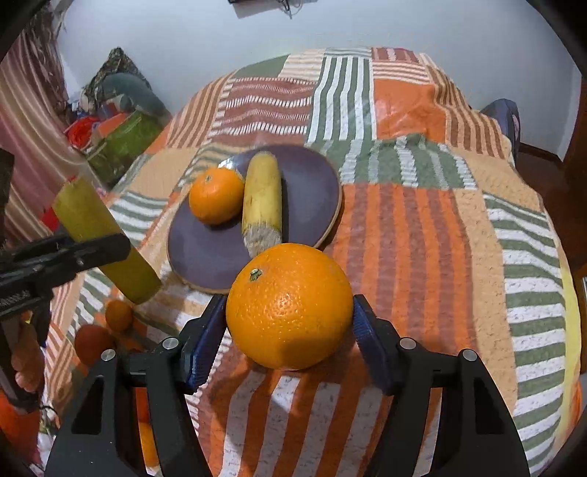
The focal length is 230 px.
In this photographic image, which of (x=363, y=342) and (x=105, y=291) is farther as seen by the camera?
(x=105, y=291)

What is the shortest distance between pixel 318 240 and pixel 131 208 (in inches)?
12.71

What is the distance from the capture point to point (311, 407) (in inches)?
3.93

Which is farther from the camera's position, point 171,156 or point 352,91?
point 171,156

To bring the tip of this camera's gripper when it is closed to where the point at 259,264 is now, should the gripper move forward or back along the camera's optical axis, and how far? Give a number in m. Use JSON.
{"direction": "back", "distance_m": 0.024}

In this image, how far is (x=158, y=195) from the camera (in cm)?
33.2

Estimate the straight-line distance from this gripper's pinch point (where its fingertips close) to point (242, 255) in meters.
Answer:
0.086

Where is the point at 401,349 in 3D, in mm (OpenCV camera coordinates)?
(41, 37, 66)

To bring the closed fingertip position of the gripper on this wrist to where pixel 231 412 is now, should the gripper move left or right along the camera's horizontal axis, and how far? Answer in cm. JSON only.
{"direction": "left", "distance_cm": 3.5}

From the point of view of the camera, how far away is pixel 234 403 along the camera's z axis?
0.110m

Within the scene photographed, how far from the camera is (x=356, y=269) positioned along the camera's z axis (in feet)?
0.518

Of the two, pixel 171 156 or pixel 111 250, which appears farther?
pixel 171 156

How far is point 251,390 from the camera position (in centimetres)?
11.4

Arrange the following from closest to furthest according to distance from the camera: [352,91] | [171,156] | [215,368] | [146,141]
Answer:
[215,368] → [352,91] → [171,156] → [146,141]

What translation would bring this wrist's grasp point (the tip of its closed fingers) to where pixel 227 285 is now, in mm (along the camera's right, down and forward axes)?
(-49, -3, 47)

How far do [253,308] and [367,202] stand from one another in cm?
14.6

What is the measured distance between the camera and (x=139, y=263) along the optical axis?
0.468 ft

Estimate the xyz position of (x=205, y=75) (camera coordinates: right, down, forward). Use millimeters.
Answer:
(-482, -997, 1011)

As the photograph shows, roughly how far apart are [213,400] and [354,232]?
0.529 feet

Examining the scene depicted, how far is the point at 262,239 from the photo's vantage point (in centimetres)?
17.7

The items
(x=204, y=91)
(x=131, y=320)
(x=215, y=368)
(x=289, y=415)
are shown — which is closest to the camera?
(x=289, y=415)

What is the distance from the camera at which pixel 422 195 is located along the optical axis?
0.599ft

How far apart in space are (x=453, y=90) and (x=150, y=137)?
1.653m

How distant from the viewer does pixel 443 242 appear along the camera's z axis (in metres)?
0.147

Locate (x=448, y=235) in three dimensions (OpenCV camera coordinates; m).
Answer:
(0.130, -0.006, 0.149)

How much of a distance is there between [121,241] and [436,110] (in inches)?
15.28

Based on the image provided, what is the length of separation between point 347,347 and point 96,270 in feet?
1.207
